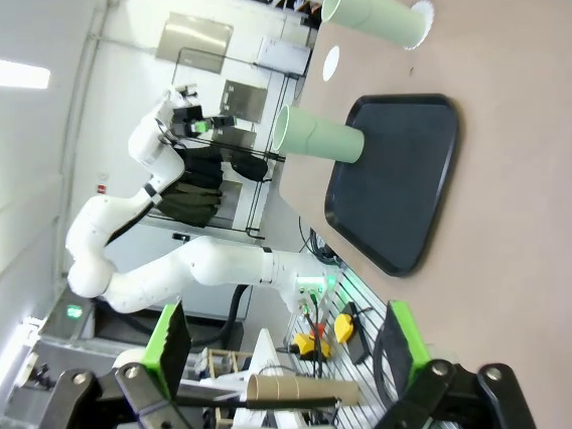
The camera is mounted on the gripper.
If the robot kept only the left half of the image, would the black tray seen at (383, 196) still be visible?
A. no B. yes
A.
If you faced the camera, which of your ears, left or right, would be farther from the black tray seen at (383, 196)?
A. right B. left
A.
